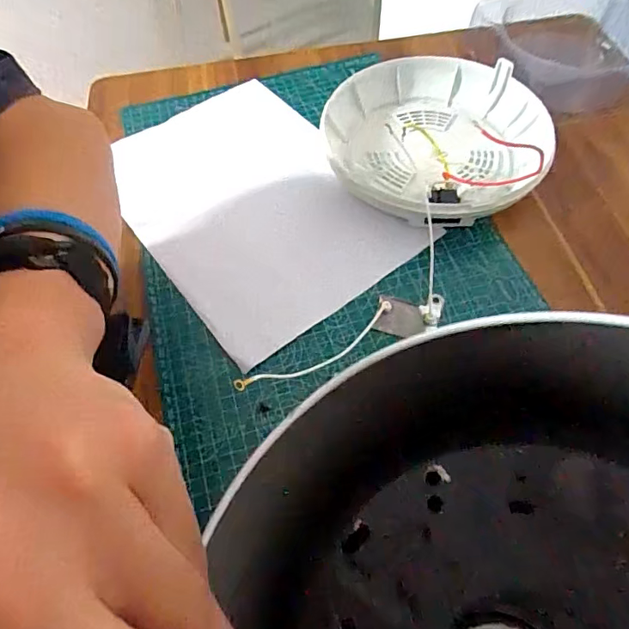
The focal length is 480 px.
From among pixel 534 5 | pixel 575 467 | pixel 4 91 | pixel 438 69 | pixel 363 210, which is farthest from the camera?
pixel 534 5

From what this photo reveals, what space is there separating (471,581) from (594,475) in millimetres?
49

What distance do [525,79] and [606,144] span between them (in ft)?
0.341

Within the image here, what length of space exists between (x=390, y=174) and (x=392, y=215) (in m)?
0.044

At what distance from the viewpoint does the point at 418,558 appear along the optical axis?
153 millimetres

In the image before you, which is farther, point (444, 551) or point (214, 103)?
point (214, 103)

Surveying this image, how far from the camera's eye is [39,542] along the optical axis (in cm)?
9.2

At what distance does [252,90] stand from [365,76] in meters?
0.133

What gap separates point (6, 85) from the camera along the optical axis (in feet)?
0.906

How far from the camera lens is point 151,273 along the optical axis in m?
0.398

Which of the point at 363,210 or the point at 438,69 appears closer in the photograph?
the point at 363,210

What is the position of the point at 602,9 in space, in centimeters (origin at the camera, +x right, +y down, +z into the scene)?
(33.1, -35.0, 54.8)

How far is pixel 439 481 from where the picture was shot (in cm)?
15.9

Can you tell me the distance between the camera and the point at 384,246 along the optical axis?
0.422m

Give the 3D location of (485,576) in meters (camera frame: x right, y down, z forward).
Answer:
(0.053, 0.081, 0.147)

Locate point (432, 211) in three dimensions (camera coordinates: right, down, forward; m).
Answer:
(0.093, -0.081, 0.378)

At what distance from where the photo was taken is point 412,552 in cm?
15.4

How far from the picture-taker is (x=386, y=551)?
15.6cm

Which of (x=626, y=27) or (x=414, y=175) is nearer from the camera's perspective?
(x=414, y=175)

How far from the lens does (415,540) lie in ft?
0.510

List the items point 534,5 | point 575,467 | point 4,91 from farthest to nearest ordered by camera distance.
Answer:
point 534,5 > point 4,91 > point 575,467

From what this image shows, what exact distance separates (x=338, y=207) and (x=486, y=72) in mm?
203

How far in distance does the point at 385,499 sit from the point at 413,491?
10 mm
